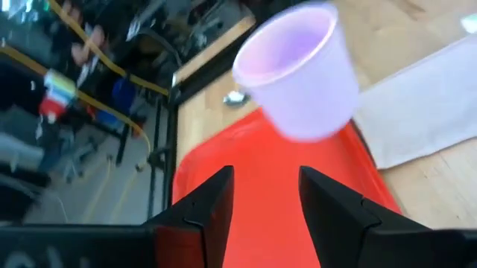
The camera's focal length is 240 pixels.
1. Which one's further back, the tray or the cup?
The tray
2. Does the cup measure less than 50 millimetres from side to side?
No
